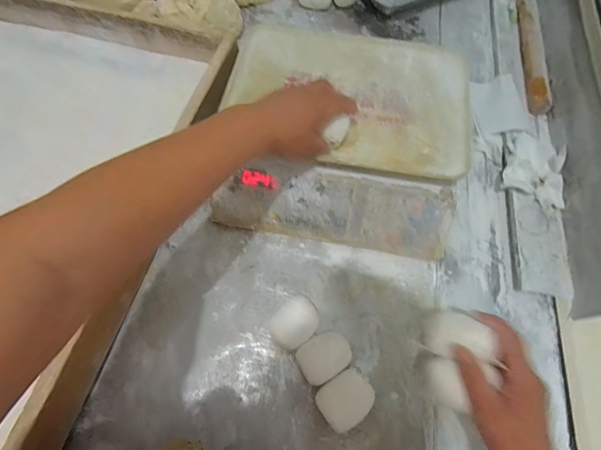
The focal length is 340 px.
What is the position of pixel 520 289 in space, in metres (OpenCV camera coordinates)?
(0.296, 0.087, 0.464)

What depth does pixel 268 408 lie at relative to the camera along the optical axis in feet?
1.363

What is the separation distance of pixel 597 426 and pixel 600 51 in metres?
0.539

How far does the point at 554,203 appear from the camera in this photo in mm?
516

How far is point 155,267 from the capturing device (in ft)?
1.574

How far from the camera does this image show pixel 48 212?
0.209 meters

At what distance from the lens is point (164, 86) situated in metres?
0.661

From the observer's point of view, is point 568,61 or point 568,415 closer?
point 568,415

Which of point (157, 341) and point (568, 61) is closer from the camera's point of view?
point (157, 341)

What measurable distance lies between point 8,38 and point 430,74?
0.755m

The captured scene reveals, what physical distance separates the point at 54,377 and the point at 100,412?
0.090 metres

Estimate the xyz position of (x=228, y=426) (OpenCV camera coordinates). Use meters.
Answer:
(-0.085, 0.239, 0.408)

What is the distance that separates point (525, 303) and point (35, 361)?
53.8 centimetres

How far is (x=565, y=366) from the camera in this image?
43.5cm

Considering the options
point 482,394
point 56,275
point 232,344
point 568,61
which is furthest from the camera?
point 568,61

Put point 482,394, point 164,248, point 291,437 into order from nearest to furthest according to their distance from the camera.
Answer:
1. point 482,394
2. point 291,437
3. point 164,248

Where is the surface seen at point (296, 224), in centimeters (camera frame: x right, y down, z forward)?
(-0.5, -0.1, 48.7)

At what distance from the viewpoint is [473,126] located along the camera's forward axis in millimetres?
591

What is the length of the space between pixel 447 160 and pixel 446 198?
0.158 feet

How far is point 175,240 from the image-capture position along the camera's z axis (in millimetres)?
497

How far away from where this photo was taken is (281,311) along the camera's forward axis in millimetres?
415

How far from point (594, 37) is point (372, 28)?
0.367 meters

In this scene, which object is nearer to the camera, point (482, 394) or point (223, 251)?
point (482, 394)
